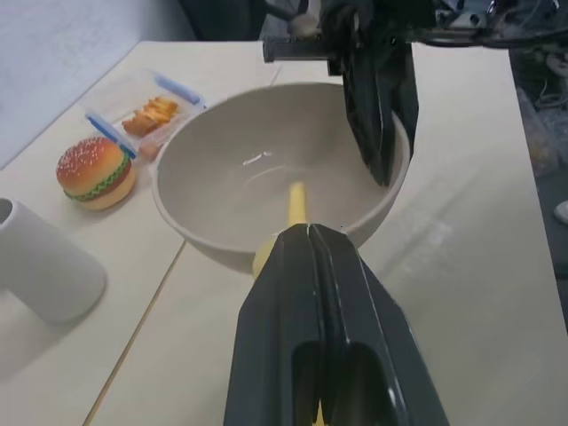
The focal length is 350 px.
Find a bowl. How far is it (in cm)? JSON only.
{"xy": [227, 168], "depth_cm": 22.9}
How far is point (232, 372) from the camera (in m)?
0.058
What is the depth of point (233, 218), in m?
0.211
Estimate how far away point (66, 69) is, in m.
0.664
